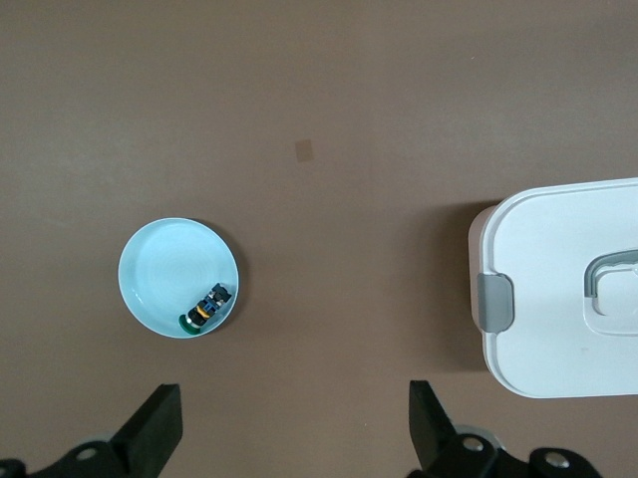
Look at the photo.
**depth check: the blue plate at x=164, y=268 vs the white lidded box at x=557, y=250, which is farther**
The blue plate.

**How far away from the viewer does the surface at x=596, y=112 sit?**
About 53.0 centimeters.

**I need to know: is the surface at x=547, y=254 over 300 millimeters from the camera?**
Yes.

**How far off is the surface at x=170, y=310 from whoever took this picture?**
About 60.0 centimeters.

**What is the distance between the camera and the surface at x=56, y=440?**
About 64.3 centimeters.

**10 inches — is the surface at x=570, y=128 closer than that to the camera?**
No.

